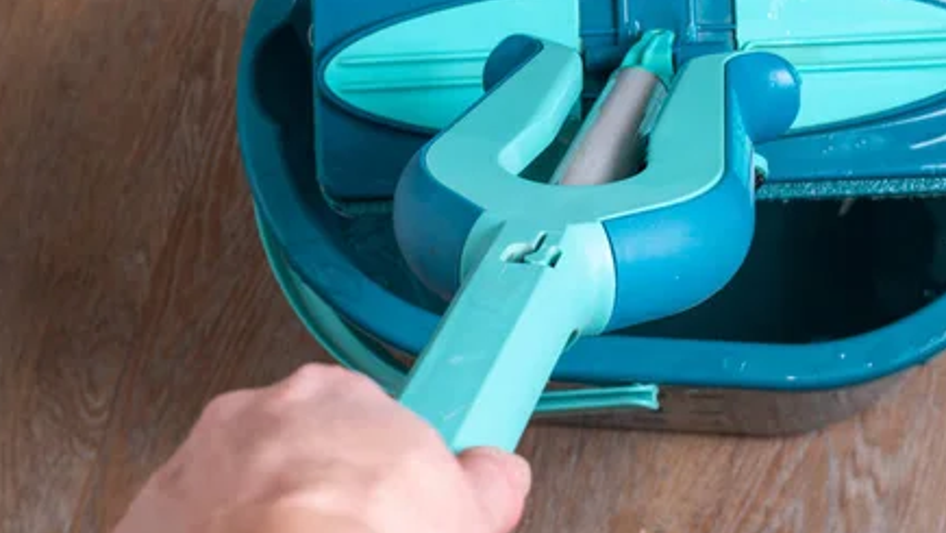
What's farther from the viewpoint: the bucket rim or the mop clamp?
bucket rim
